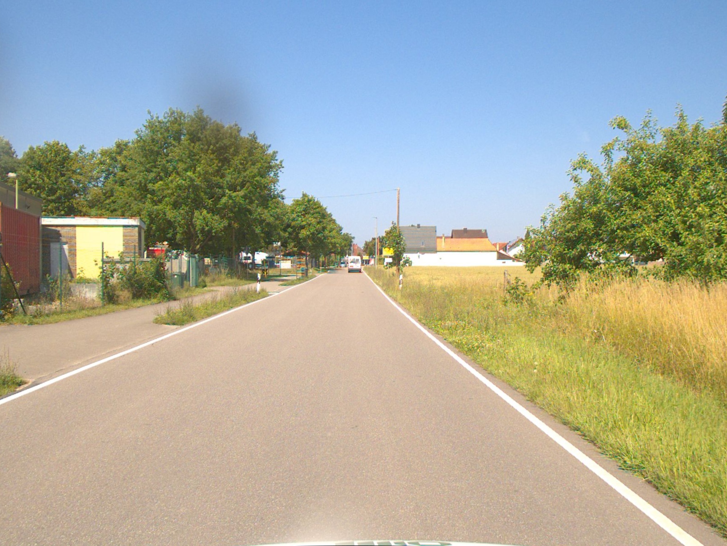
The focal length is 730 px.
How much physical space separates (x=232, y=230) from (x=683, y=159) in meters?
50.1

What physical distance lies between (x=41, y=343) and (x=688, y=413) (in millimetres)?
11722

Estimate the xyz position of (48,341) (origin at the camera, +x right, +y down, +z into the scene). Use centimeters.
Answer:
(-622, 128, 1442)

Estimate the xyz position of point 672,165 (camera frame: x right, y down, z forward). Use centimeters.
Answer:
(773, -255, 1843)

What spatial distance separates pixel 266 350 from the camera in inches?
531

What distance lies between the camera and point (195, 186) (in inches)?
2211

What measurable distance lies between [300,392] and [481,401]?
219cm

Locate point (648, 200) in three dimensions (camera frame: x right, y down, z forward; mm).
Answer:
(6744, -1625, 17451)

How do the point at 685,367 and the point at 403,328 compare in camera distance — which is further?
the point at 403,328

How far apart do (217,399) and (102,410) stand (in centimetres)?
131

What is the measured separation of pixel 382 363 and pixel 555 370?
10.8 ft

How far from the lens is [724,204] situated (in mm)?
16417

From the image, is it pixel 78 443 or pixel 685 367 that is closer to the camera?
pixel 78 443

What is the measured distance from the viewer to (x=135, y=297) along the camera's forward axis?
27005 mm

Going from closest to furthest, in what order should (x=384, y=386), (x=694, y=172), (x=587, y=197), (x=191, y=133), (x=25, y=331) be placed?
(x=384, y=386), (x=25, y=331), (x=694, y=172), (x=587, y=197), (x=191, y=133)

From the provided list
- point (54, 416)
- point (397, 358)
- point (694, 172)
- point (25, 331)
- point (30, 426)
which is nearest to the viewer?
point (30, 426)

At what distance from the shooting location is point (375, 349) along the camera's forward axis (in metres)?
13.7

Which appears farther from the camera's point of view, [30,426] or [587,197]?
[587,197]

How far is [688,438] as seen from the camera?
5724mm

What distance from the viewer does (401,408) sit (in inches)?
313

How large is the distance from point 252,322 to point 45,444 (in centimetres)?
1333

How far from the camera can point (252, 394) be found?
28.8ft

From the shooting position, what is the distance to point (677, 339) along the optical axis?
404 inches
